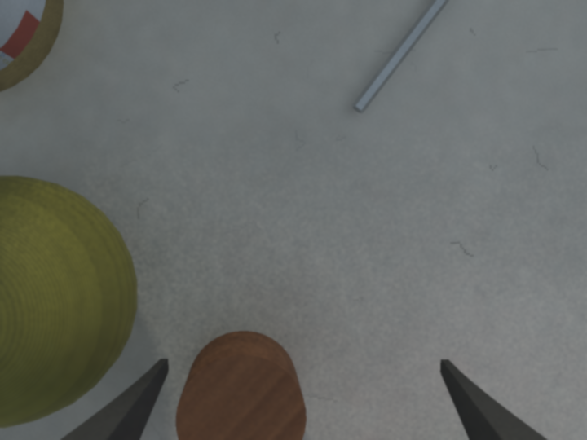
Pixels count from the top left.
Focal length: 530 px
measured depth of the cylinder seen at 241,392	6.1 in
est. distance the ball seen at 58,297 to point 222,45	4.0 in
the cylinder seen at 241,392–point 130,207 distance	2.8 in
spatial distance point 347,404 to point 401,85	4.5 in
